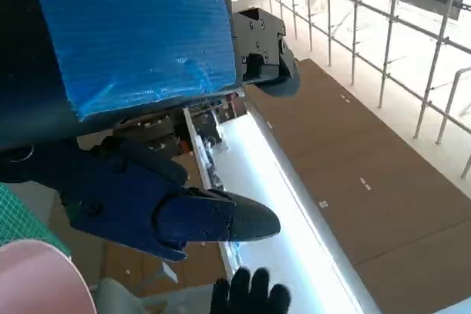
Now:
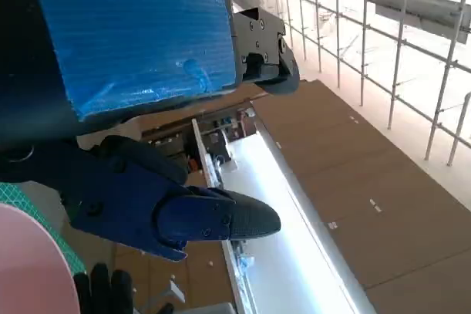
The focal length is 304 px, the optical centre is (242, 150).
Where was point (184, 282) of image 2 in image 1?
[177, 263]
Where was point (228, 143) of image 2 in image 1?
[219, 124]
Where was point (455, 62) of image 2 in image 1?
[447, 38]
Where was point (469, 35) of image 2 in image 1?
[462, 11]
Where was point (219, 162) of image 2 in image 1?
[210, 143]
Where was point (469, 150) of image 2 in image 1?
[458, 128]
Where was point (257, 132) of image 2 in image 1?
[248, 112]
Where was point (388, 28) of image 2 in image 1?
[380, 4]
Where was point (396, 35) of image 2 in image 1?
[388, 12]
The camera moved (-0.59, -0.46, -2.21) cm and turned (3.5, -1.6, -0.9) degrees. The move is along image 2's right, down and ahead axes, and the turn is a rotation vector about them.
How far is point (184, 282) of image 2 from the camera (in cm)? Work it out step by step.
Same point in image 1: (177, 263)
Lens distortion: small
Without the rotation = (177, 263) rotated by (-3.5, 1.6, 0.9) degrees = (182, 283)
Shift in x = 182 - 184 = -2 px, too small to triangulate
Depth by eye ≈ 191.3 cm
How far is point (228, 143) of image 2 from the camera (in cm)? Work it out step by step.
Same point in image 1: (219, 124)
Lens distortion: small
Without the rotation = (219, 124) rotated by (-3.5, 1.6, 0.9) degrees = (228, 142)
Shift in y = 142 - 143 = -1 px, too small to triangulate
Depth by eye ≈ 348.6 cm
